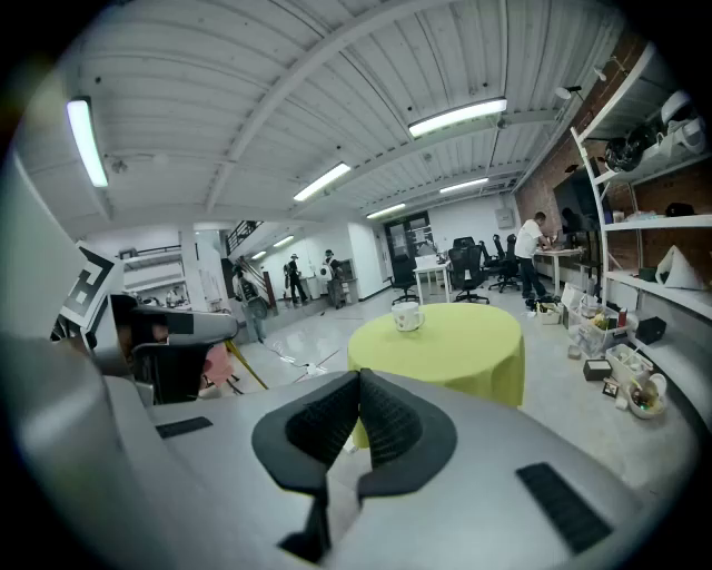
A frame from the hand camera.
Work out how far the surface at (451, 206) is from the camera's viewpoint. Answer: 543.1cm
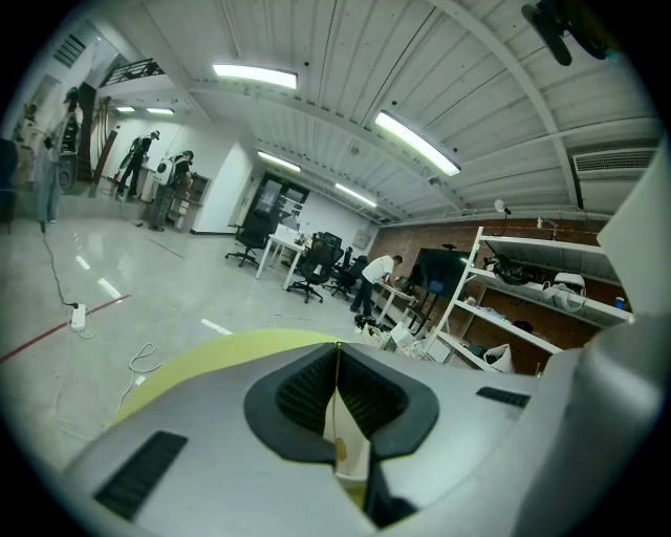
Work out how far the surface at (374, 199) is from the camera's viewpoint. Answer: 481.7cm
